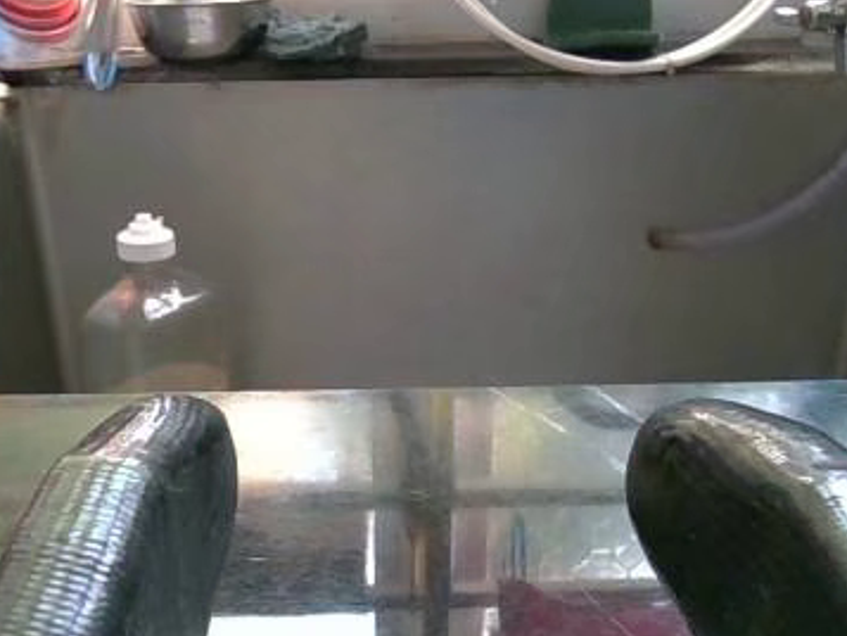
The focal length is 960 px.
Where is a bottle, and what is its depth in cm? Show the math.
Location: (153, 333)
Edges: (93, 303), (217, 303)
Size in pixels = 217 - 93 = 124 px
Physical size ~ 6.4 cm
Depth = focal length * physical size / size in pixels = 960 * 6.4 / 124 = 49.5 cm
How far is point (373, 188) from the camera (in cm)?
55.6
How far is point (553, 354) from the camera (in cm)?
59.8
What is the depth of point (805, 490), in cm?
7.3
